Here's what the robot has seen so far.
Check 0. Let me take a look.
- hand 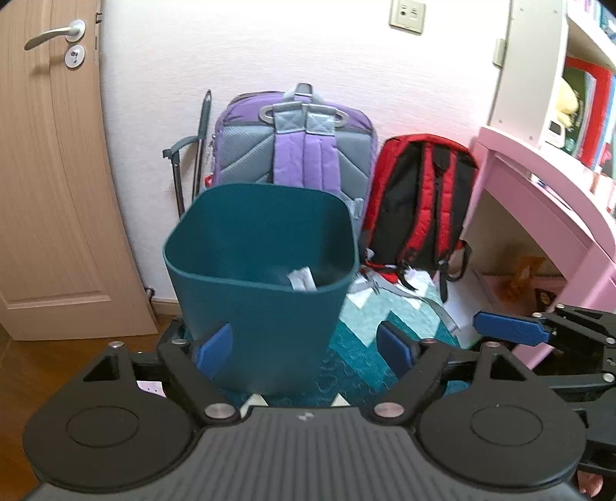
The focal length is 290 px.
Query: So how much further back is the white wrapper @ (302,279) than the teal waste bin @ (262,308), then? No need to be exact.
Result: Around 220 mm, I think.
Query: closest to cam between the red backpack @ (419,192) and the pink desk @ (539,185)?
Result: I'd say the pink desk.
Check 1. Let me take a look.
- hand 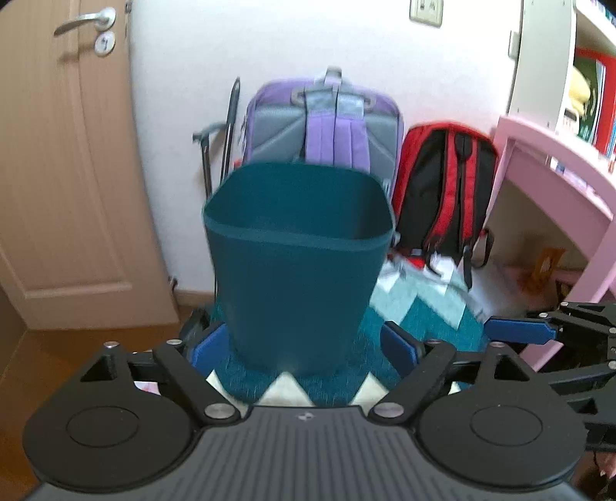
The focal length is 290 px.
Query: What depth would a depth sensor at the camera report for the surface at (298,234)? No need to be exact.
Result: I'd say 525 mm.
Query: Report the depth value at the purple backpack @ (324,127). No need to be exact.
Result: Depth: 476 mm.
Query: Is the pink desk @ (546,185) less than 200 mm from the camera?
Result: nope
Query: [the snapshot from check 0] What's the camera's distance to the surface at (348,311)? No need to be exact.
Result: Around 636 mm.
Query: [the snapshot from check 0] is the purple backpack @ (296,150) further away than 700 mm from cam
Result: nope
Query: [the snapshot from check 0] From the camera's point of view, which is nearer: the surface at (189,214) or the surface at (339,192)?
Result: That would be the surface at (189,214).
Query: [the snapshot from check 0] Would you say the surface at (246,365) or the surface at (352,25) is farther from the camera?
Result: The surface at (352,25), it's more distant.
